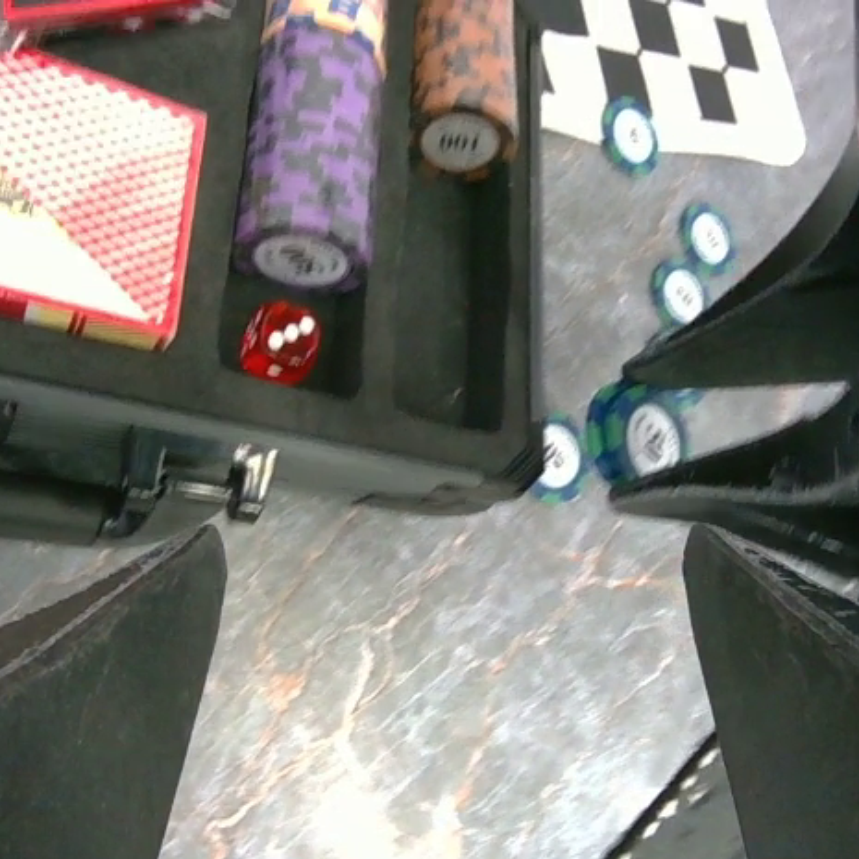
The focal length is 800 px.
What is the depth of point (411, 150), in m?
0.280
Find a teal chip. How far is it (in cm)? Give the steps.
Position in the image: (627, 120)
Opposite edges: (624, 99), (634, 174)
Span in the image = sqrt((634 - 624)^2 + (174 - 99)^2) = 76 px
Real span ≈ 4.0 cm
Distance from the camera = focal length * real span / span in the image = 800 * 4.0 / 76 = 42.1 cm
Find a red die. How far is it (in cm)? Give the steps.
Position in the image: (279, 351)
Opposite edges: (246, 332), (316, 351)
Span in the image = sqrt((316 - 246)^2 + (351 - 332)^2) = 73 px
Real span ≈ 2.0 cm
Distance from the camera = focal length * real span / span in the image = 800 * 2.0 / 73 = 21.9 cm
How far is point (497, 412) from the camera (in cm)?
25.8
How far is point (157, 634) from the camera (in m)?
0.115
